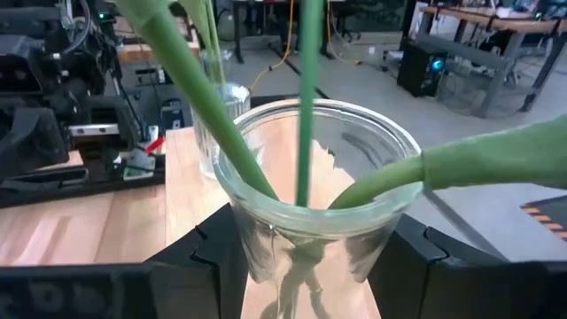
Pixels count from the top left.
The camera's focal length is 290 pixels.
what depth is the point at (548, 258) at
Round it. Roughly 1.4m.
Tell me: the point at (284, 124) or the point at (341, 89), which is nearer the camera? The point at (284, 124).
what is distance of the point at (433, 76) to the camera
Round it. Roughly 2.9m.
Compare the depth of the point at (169, 196) and the point at (338, 251). Which is farther? The point at (169, 196).
If I'm looking through this camera, how far away is the point at (559, 198)? Round it. Roughly 1.8m.
how far away is the point at (338, 251) from the point at (548, 258)
Round it. Roughly 1.9m.
